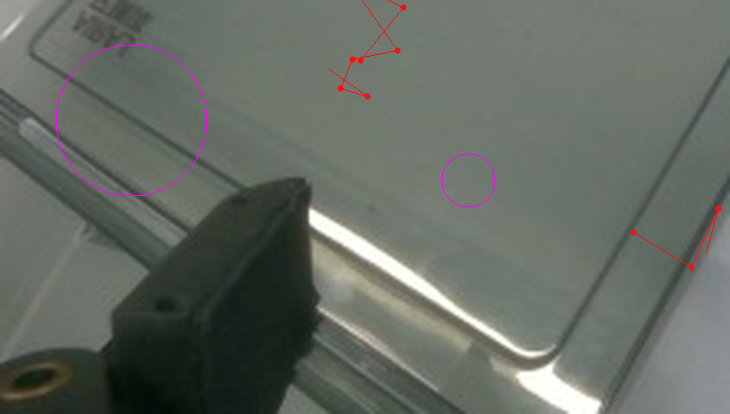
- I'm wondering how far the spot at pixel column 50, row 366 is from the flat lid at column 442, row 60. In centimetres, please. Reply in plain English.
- The Euclidean distance from the flat lid at column 442, row 60 to the spot at pixel column 50, row 366 measures 12.3cm.
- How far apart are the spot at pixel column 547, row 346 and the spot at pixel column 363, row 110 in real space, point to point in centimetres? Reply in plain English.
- As the crow flies, the spot at pixel column 547, row 346 to the spot at pixel column 363, row 110 is 7.5cm.
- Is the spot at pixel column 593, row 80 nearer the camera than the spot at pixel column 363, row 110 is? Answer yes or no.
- yes
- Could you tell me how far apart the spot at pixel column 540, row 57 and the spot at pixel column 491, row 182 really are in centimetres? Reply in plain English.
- Straight-line distance, the spot at pixel column 540, row 57 to the spot at pixel column 491, row 182: 3.2cm.
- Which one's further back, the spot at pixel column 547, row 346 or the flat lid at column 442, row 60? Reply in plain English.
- Comparing the flat lid at column 442, row 60 and the spot at pixel column 547, row 346, the more distant object is the flat lid at column 442, row 60.
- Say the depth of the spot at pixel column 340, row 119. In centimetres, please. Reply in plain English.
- The spot at pixel column 340, row 119 has a depth from the camera of 18.2cm.
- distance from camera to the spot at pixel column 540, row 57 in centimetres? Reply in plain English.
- In this image, the depth of the spot at pixel column 540, row 57 is roughly 16.0cm.
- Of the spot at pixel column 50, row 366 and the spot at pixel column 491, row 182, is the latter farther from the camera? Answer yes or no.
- yes
